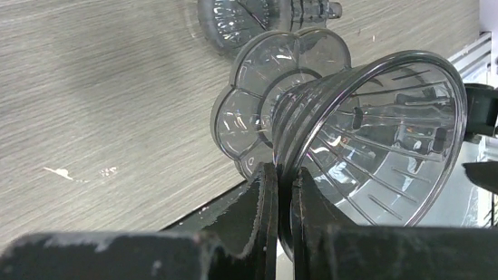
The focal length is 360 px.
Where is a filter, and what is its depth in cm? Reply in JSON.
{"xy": [375, 130], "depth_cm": 19.6}
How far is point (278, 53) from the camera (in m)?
0.203
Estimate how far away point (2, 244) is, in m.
0.278
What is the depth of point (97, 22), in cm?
29.1
